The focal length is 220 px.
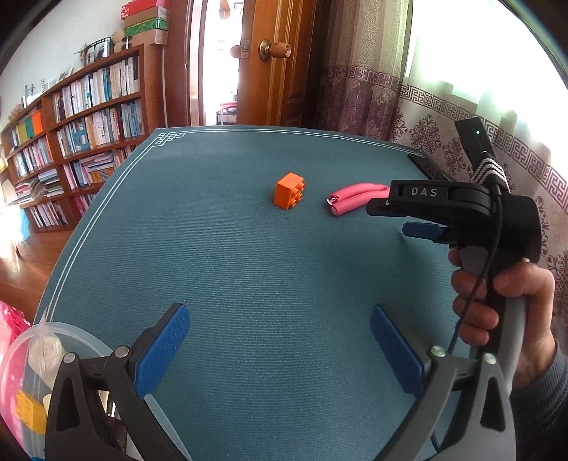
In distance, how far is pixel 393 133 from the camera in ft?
1.724

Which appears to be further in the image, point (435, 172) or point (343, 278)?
point (435, 172)

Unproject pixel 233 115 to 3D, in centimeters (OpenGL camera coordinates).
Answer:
(-61.2, 166.7, -246.4)

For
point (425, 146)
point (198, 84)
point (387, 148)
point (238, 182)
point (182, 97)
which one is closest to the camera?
point (238, 182)

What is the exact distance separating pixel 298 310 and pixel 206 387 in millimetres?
95

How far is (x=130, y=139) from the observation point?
2.851 feet

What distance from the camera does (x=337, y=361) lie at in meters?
0.143

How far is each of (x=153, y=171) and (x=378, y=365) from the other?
0.394 metres

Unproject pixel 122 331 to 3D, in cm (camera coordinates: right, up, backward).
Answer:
(-13.2, -7.4, -13.6)

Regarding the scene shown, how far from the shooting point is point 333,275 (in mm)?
200

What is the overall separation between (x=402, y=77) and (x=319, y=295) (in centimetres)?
69.6

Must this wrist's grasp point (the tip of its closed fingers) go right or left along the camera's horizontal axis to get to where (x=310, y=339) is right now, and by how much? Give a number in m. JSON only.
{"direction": "right", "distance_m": 0.024}

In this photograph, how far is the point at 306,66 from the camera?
2.294 feet

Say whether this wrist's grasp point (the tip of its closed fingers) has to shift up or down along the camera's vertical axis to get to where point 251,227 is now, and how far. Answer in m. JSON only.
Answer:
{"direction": "up", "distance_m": 0.051}

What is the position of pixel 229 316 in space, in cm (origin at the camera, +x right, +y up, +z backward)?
(-4.0, -5.8, -16.2)

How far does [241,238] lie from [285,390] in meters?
0.149

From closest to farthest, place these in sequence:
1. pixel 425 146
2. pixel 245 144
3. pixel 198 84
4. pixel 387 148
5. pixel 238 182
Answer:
1. pixel 238 182
2. pixel 245 144
3. pixel 387 148
4. pixel 425 146
5. pixel 198 84

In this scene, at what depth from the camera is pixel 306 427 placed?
10.7 cm

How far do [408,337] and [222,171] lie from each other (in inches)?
12.35

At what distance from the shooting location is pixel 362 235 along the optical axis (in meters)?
0.240

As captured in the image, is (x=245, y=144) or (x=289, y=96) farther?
(x=289, y=96)

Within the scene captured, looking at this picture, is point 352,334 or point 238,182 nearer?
point 352,334

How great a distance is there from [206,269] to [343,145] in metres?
0.409

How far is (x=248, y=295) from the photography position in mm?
177

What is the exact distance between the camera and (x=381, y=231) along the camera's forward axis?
0.250 m

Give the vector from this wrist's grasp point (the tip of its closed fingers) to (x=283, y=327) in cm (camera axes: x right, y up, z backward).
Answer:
(0.3, -3.1, -3.0)

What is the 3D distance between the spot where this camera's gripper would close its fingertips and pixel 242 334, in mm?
50
